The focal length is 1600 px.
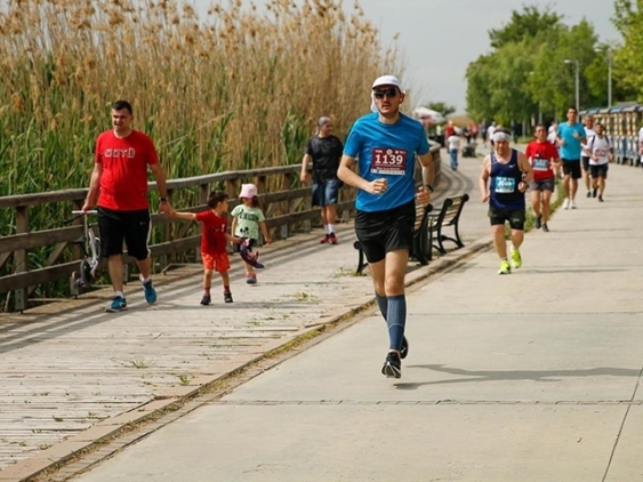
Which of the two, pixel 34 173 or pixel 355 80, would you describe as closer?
pixel 34 173

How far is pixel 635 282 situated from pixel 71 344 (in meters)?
5.78

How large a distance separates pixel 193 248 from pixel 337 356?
27.0ft

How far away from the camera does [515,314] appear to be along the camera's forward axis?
492 inches

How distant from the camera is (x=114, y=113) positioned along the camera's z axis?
43.3ft

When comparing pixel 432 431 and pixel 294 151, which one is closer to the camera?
pixel 432 431

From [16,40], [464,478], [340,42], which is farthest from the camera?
[340,42]

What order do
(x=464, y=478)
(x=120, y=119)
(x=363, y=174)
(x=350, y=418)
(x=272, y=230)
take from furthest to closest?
(x=272, y=230) > (x=120, y=119) > (x=363, y=174) > (x=350, y=418) > (x=464, y=478)

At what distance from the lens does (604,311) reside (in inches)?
495

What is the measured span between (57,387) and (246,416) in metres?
1.63

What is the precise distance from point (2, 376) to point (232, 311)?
3.65 m

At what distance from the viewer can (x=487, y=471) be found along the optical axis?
265 inches

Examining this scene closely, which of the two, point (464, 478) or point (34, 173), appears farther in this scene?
point (34, 173)

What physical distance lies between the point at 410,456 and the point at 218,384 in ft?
8.05

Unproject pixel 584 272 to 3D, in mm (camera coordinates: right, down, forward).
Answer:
(2656, 318, 16102)

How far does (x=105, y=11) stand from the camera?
19167 mm

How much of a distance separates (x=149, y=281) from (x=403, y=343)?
4644mm

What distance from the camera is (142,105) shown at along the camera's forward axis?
1897 centimetres

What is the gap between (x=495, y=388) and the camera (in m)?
8.87

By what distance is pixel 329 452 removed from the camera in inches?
285

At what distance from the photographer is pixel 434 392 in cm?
882

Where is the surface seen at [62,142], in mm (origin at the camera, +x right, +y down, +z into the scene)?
(-2641, -1007, 16308)

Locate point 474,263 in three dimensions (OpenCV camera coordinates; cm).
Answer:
(170, 25, 1769)
